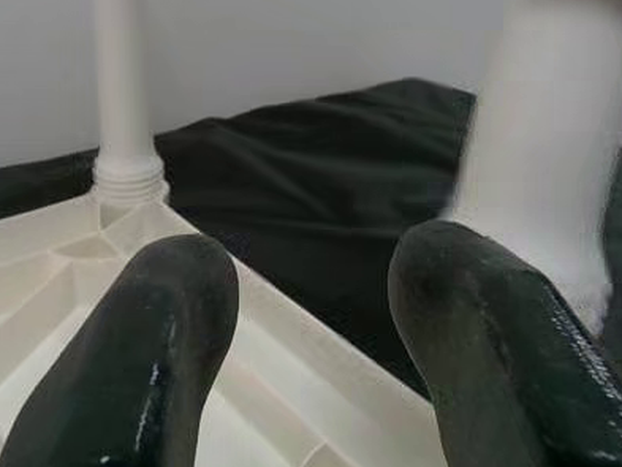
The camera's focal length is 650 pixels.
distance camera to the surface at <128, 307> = 2.8 inches
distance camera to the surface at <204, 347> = 3.2 inches
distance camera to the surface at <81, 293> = 15.4 inches
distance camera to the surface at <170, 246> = 3.7 inches
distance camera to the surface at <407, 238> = 4.0 inches
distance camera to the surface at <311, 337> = 13.4 inches
